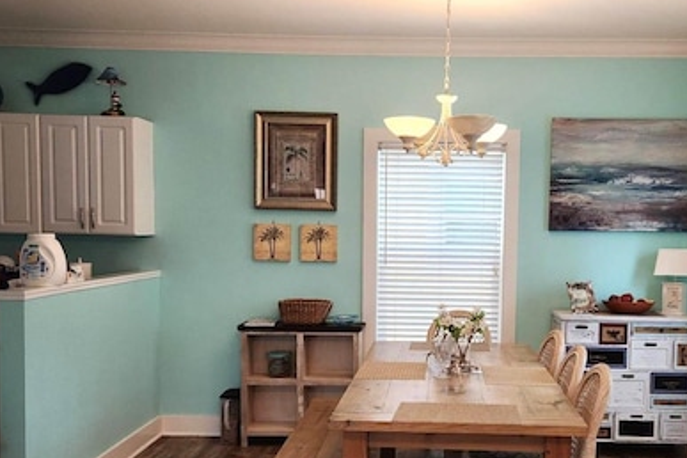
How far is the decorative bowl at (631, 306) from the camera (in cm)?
488.7
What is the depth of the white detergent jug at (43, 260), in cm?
369.7
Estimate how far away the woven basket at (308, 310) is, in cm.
497.7
